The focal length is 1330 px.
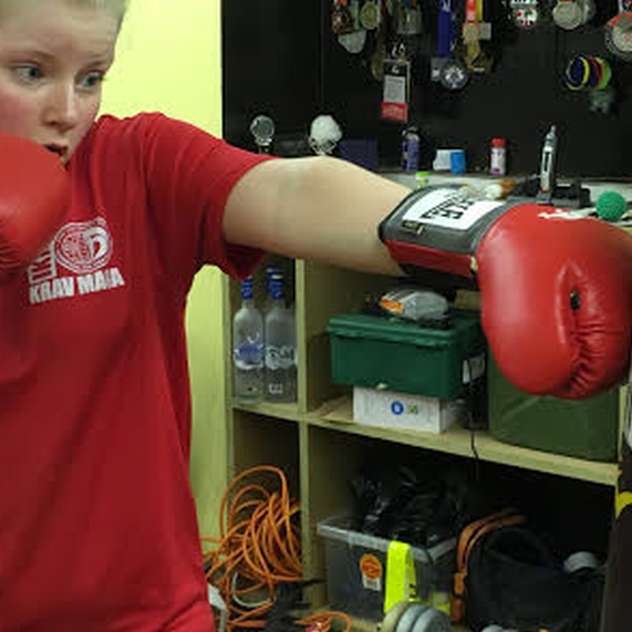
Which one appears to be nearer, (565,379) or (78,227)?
(565,379)

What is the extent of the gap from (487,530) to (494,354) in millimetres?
2372

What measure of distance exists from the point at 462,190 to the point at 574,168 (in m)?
2.25

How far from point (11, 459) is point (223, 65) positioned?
2277mm

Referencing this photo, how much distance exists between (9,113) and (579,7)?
2.32 m

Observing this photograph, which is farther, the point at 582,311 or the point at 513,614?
the point at 513,614

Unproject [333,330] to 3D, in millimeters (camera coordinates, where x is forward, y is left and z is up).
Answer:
(3300, -44, -36)

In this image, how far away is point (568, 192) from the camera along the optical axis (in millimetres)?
3158

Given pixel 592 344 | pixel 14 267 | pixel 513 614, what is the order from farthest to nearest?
pixel 513 614
pixel 14 267
pixel 592 344

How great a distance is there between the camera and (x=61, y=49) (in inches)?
47.3

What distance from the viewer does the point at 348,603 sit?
345 centimetres

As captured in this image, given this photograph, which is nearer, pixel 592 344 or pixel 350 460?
pixel 592 344

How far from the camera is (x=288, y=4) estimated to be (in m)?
3.59

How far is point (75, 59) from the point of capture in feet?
3.98

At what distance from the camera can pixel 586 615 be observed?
3.07 m

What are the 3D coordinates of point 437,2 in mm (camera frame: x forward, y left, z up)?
(3547, -322, 828)

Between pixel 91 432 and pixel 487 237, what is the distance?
0.45m

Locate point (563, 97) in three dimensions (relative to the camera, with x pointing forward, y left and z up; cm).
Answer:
(340, -63, 55)

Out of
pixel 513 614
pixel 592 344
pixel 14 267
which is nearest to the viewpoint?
pixel 592 344

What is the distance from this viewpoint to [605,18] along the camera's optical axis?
3.31 m

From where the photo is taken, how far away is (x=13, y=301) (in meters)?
1.27

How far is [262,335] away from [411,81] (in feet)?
2.66

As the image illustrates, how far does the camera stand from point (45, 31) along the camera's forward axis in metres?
1.20
